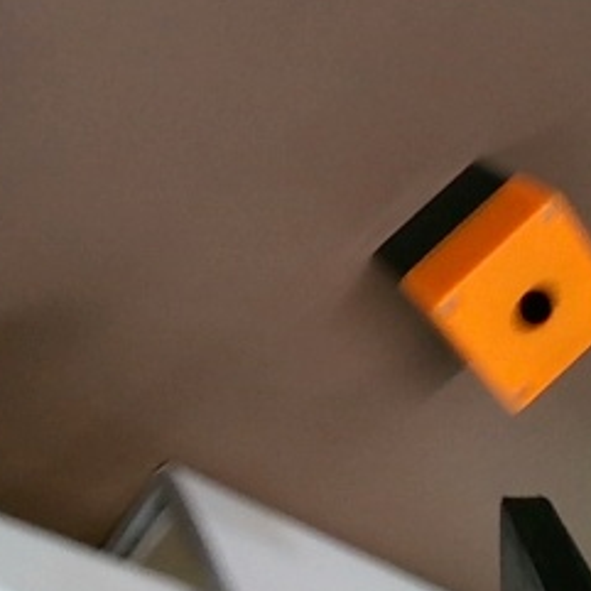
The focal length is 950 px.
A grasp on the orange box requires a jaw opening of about 98 millimetres.
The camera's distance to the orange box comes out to 406 millimetres.
